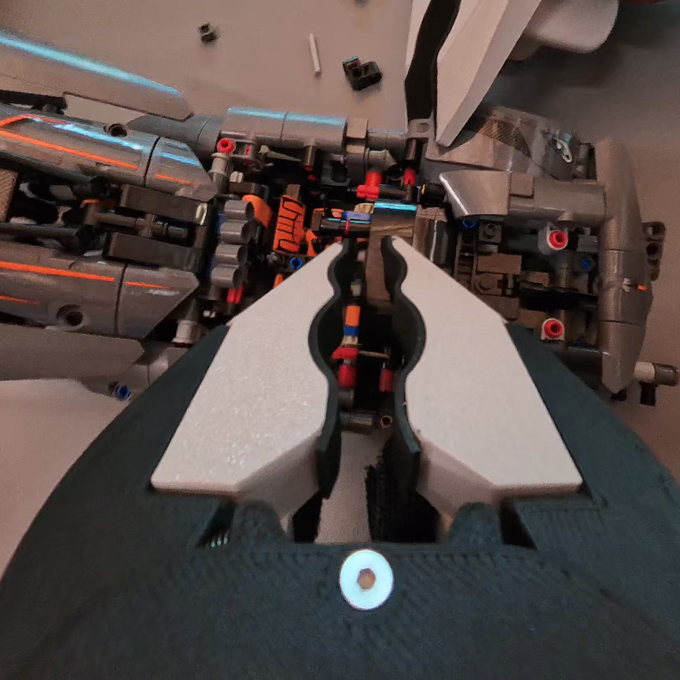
### What's the range from the camera to the surface at column 612, row 316? (in centimeters)
Approx. 13.1 cm.

### Could you check which is nearer to the camera, the surface at column 280, row 402 or the surface at column 415, row 130?
The surface at column 280, row 402.

### The surface at column 218, row 398 and the surface at column 67, row 395: which is further from the camera?
The surface at column 67, row 395.

### The surface at column 282, row 294 and the surface at column 410, row 386: which one is nearer to the camera?
The surface at column 410, row 386.

### What's the straight distance from the surface at column 410, row 386 over to the surface at column 67, row 395? (in centimeters)
Approx. 19.7 cm.

